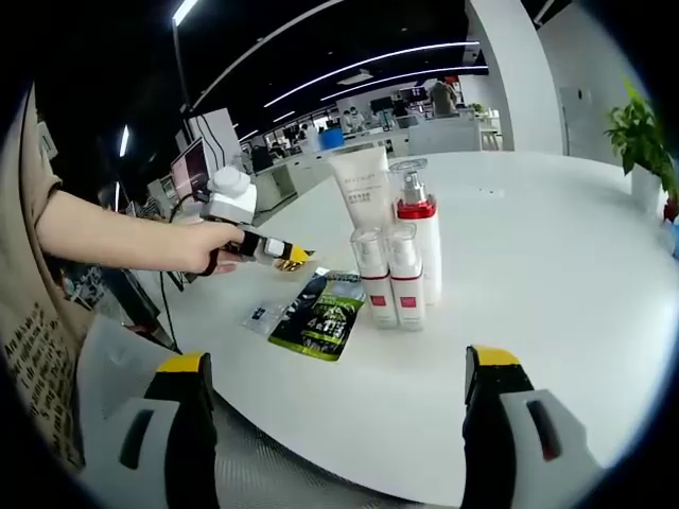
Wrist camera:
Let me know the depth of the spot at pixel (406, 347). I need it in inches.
8.5 inches
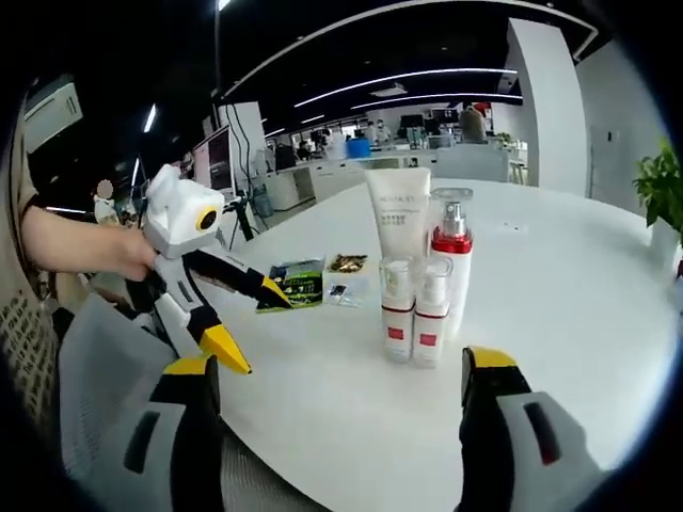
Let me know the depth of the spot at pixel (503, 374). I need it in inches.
2.4 inches
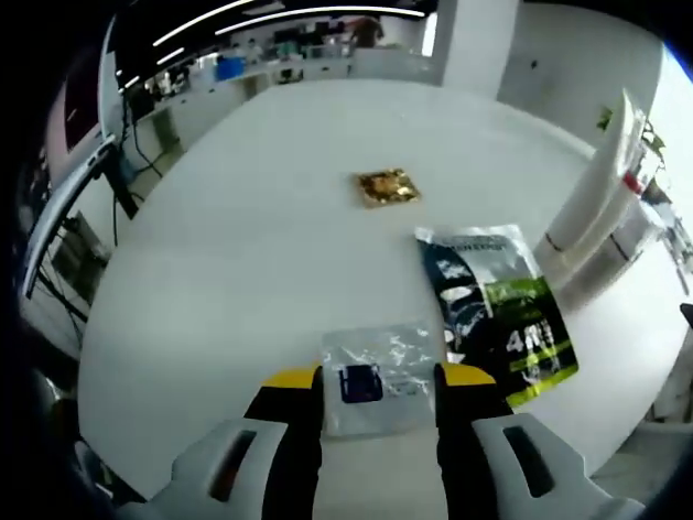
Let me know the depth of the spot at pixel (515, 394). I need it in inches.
4.2 inches
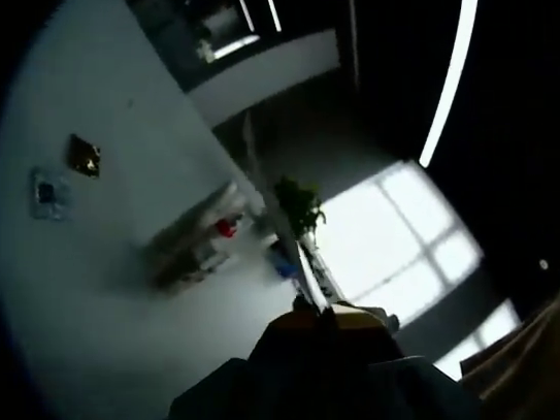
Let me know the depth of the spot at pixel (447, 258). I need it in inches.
75.7 inches
